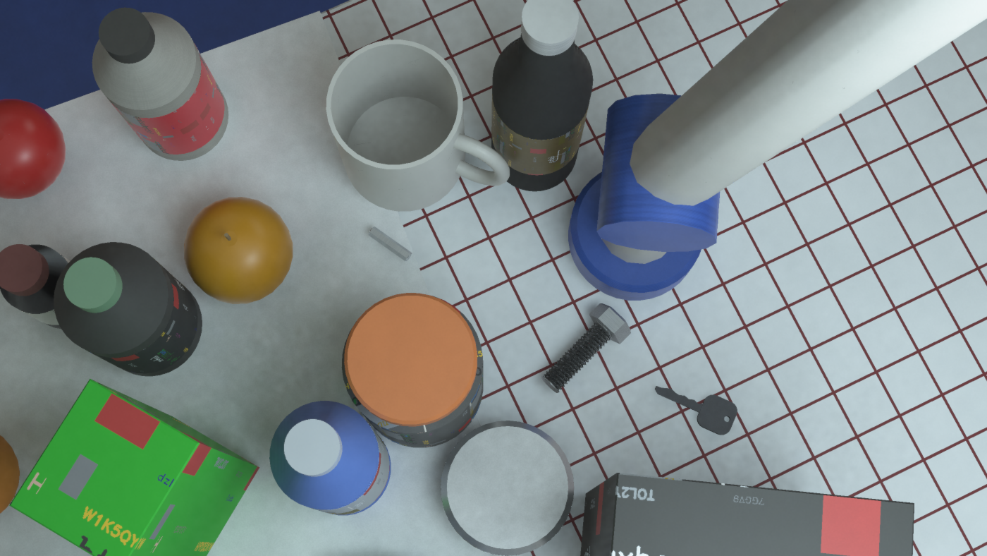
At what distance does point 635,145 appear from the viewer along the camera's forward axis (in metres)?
0.730

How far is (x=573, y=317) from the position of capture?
0.896m

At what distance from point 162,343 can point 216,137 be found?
165mm

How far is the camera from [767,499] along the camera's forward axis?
65.9 cm

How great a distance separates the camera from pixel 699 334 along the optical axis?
35.21 inches

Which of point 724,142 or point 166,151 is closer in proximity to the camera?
point 724,142

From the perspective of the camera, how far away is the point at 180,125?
853 millimetres

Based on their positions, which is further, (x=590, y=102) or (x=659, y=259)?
(x=590, y=102)

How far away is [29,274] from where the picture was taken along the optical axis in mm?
804

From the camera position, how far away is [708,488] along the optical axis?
66.0 centimetres

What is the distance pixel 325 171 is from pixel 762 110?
409 mm

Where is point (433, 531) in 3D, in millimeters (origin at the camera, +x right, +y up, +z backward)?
(-39, -166, -865)

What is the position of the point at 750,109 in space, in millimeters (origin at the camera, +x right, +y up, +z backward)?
(114, 75, -587)

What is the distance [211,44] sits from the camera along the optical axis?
1857 mm

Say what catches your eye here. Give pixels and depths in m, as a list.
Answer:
- can (507, 487): 0.836 m

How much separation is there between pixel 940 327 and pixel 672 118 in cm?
33.0

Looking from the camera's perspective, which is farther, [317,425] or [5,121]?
[5,121]

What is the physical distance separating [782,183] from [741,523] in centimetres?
33.0
